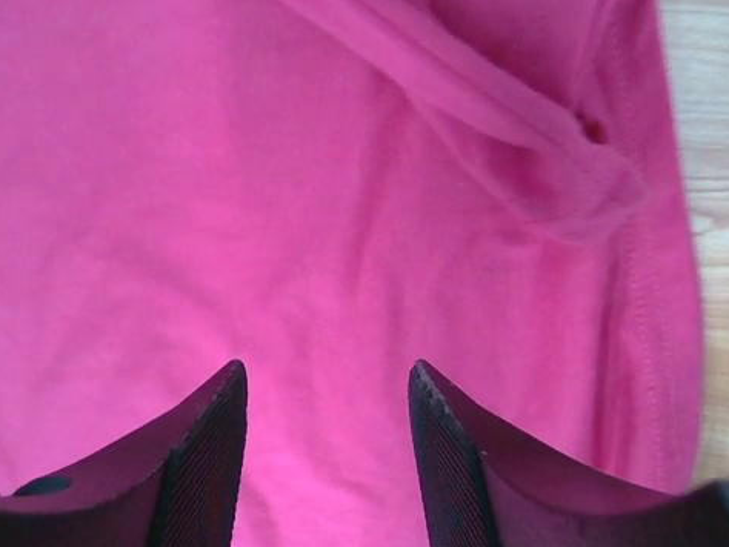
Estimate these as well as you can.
Which sits closer to the camera, point (208,478) or point (182,278), in this frame? Tell me briefly.
=> In the comparison between point (208,478) and point (182,278), the closer to the camera is point (208,478).
Looking at this photo, would you say point (411,148) is nearer to the camera than point (479,361)? Reply YES or NO.
=> YES.
Of the two, point (480,229) and point (252,466), which is closest to the camera? Tell me briefly.
=> Of point (480,229) and point (252,466), the shallower in depth is point (480,229).
Looking at this photo, what's the depth of point (246,100) (mm)? Tell me briefly.
=> The range from the camera to point (246,100) is 215 mm.
How far is point (182,278) away from point (480,229) (mm)? Tell me briefly.
=> The distance separating point (182,278) and point (480,229) is roughly 127 mm.
